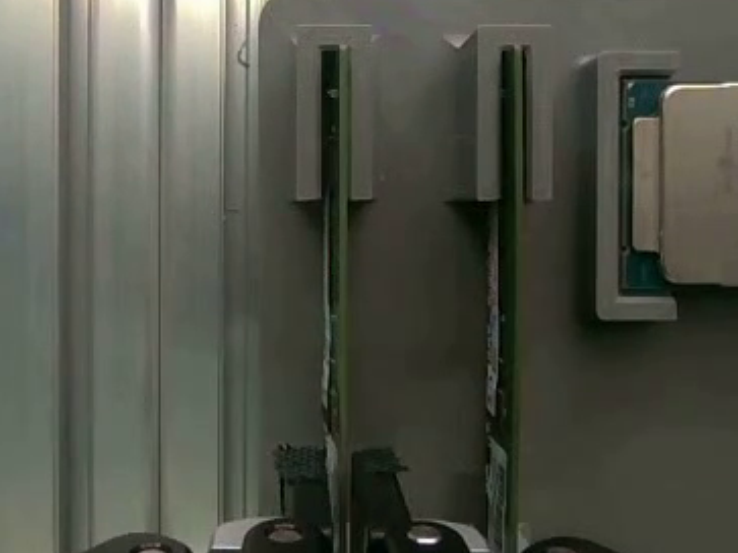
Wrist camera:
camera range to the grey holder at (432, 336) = 19 centimetres.
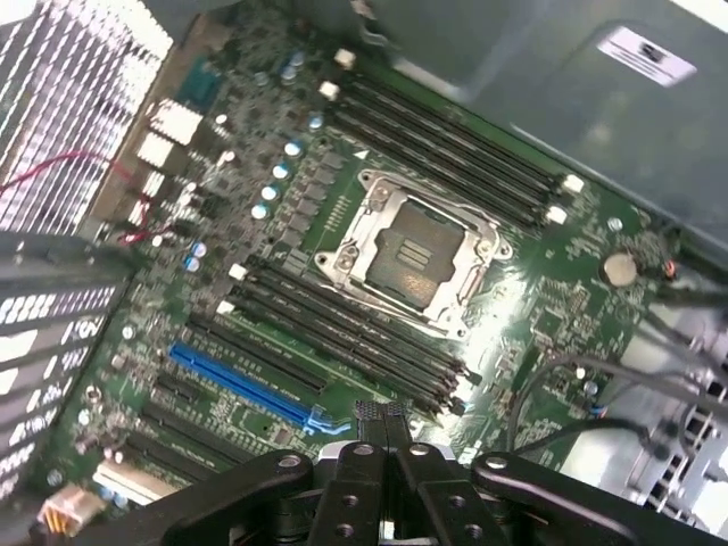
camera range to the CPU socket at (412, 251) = 27 centimetres.
